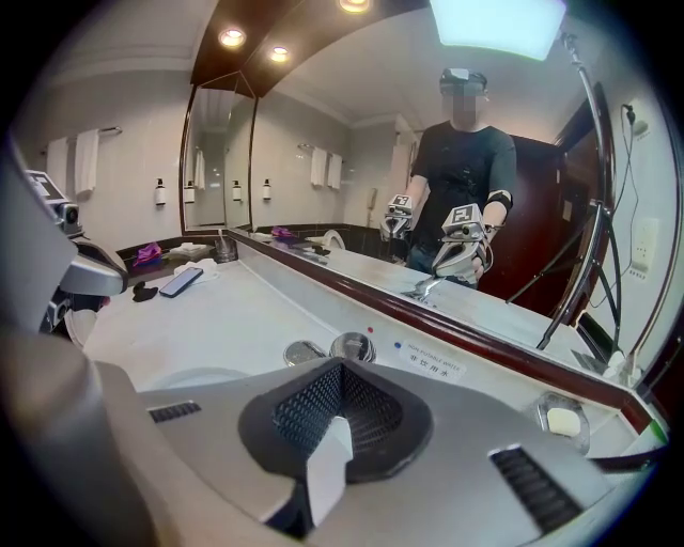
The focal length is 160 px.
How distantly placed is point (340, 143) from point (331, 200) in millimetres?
642

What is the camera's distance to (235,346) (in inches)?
10.30

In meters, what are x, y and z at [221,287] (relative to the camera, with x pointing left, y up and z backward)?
(0.403, -0.035, -0.451)

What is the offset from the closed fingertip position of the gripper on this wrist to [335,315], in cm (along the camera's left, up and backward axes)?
(1.3, -2.6, -21.4)

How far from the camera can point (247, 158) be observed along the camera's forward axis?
3.051ft

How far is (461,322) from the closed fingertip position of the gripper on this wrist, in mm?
171

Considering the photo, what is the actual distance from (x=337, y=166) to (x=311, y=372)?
1.832 meters

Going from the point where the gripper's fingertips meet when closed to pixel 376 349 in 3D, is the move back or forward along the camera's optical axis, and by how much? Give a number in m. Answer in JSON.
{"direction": "forward", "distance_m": 0.161}

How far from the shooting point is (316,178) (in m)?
1.375

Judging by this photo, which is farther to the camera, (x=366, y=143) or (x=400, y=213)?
(x=366, y=143)

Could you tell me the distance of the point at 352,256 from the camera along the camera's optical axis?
2.884 feet

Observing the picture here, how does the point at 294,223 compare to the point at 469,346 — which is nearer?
the point at 469,346

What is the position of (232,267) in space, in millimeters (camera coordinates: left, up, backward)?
(485, 42, -610)

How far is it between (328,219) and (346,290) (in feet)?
5.320

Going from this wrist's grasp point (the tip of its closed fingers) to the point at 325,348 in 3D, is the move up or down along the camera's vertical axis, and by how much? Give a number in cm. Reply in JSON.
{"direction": "down", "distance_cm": 8.3}

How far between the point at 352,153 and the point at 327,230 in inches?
37.01

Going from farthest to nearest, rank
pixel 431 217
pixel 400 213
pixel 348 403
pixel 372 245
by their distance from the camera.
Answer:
1. pixel 372 245
2. pixel 431 217
3. pixel 400 213
4. pixel 348 403

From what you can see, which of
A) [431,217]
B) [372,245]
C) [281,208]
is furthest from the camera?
[372,245]

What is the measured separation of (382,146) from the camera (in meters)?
1.384

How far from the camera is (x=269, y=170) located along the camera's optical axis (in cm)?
108.2

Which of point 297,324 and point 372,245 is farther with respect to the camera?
point 372,245

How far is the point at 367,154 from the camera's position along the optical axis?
148.2 cm

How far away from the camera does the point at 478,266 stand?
28.2cm

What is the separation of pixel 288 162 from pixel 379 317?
4.865ft

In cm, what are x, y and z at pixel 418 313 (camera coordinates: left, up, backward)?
(-10.0, -5.0, -20.5)

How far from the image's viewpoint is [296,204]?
1.385m

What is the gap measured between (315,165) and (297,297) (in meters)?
1.436
